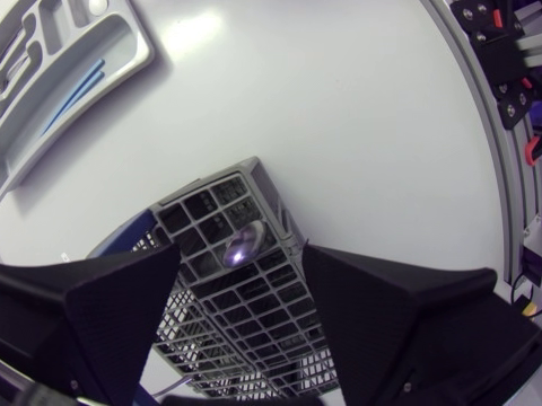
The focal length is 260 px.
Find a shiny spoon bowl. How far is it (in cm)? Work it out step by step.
Pixel: (243, 239)
Edges: (236, 234), (255, 257)
Size in the image = sqrt((255 - 236)^2 + (257 - 234)^2) = 30 px
Physical size: about 1.7 cm
Distance from the camera = focal length * physical size / size in the image = 260 * 1.7 / 30 = 14.7 cm
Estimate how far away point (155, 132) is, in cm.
26.5
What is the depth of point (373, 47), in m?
0.22
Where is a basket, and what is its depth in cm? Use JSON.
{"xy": [251, 296], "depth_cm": 16.0}
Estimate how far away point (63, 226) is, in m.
0.31
